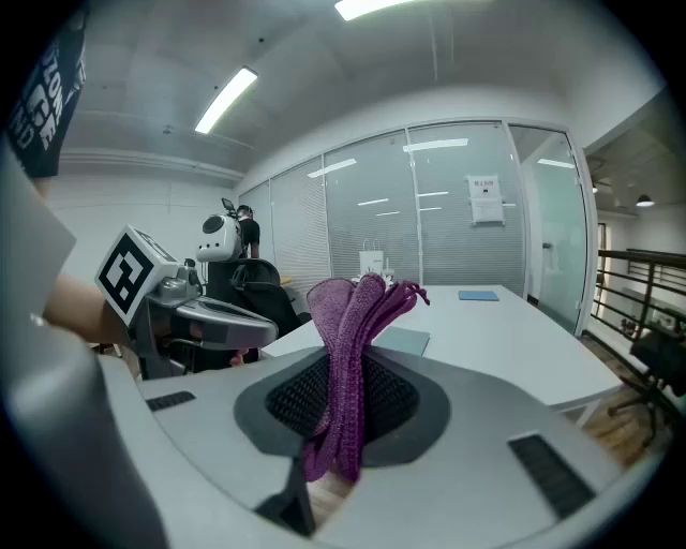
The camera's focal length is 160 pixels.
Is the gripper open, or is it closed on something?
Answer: Closed on a purple cloth item
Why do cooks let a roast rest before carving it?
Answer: Resting helps the meat keep its juices when it is cut.
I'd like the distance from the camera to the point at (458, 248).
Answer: 1.40 metres
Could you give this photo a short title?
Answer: Gripper at work in an office
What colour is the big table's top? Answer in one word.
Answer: White
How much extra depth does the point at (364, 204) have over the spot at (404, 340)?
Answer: 1.36 metres
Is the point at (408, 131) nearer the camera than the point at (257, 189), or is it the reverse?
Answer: The point at (408, 131)
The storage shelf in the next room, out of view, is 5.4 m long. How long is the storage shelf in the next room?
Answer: 5.4 m
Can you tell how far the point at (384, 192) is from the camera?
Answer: 1.69 metres
